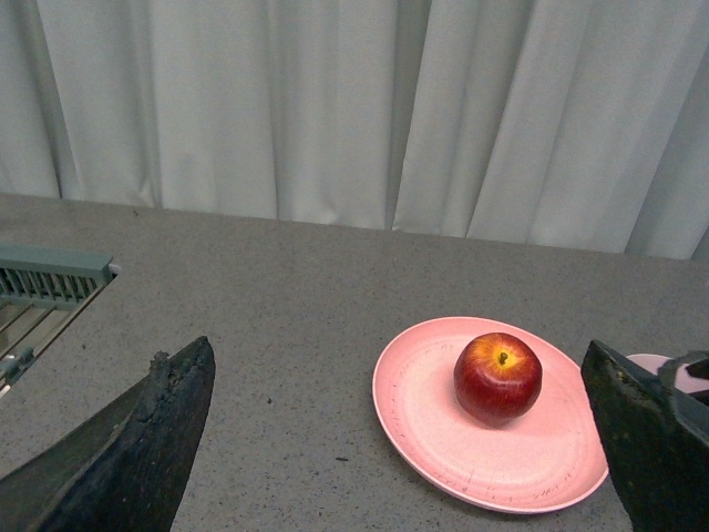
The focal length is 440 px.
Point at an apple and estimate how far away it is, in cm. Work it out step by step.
Pixel: (499, 370)
Endpoints: (477, 418), (517, 338)
Size in pixels = √((517 − 477)² + (418 − 338)²) = 89 px
True size ≈ 8.3 cm
Depth = focal length × true size ÷ size in pixels = 440 × 8.3 ÷ 89 = 41.0 cm
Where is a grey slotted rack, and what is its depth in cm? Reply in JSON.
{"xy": [48, 283], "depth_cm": 64.8}
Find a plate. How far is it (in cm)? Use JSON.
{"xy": [540, 464], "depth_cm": 39.1}
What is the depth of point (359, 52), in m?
0.60
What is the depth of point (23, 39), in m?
0.66
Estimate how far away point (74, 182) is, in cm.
78.9
